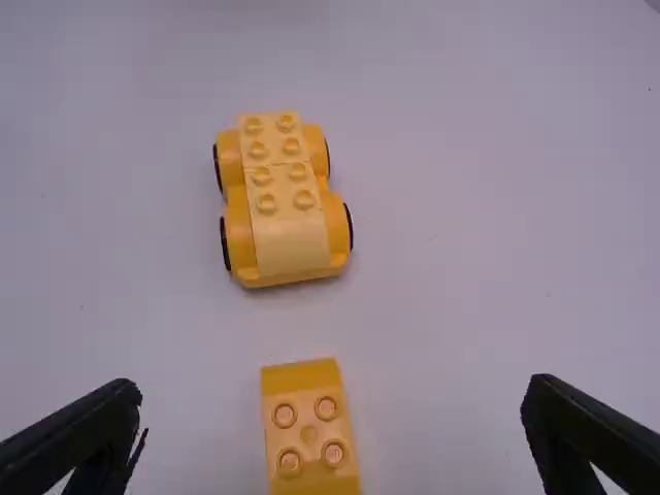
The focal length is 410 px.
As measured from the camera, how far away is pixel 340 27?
1.045 ft

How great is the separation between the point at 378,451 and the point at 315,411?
0.141ft

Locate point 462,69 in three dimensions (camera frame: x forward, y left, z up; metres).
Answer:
(0.305, -0.099, 0.139)

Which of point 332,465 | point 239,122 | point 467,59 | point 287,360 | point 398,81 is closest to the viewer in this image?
point 332,465

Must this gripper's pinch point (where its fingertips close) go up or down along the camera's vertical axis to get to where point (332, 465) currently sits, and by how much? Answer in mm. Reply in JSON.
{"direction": "down", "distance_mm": 38}

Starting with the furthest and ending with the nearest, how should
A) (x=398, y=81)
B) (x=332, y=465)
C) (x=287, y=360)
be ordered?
(x=398, y=81), (x=287, y=360), (x=332, y=465)

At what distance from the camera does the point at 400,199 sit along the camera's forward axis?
23.6 cm

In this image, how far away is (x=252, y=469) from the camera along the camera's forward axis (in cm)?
16.0

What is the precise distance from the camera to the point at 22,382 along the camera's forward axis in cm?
17.0

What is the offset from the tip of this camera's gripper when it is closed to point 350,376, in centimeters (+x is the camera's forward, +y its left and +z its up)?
(8.7, -0.8, -2.1)

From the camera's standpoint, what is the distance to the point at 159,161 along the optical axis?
23.6 centimetres

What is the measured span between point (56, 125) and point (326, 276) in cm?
19.1

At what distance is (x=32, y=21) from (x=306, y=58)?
0.201 m

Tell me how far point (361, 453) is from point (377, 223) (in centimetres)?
11.7

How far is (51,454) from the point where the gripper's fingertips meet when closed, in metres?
0.055

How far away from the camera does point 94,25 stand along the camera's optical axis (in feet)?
0.970

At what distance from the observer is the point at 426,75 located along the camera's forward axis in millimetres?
296

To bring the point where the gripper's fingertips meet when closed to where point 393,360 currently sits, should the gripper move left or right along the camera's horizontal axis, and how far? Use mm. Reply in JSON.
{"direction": "right", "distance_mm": 28}

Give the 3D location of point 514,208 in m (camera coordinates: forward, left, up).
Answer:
(0.240, -0.109, 0.026)

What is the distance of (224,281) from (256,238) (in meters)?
0.040

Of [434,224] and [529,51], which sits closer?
[434,224]

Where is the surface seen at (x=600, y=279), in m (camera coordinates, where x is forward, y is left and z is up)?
(0.219, -0.148, -0.015)

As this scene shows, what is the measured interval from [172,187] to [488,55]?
260 millimetres

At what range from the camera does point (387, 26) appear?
32.5cm

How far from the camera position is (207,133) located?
25.0cm

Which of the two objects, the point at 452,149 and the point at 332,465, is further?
the point at 452,149

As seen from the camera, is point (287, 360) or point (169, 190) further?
point (169, 190)
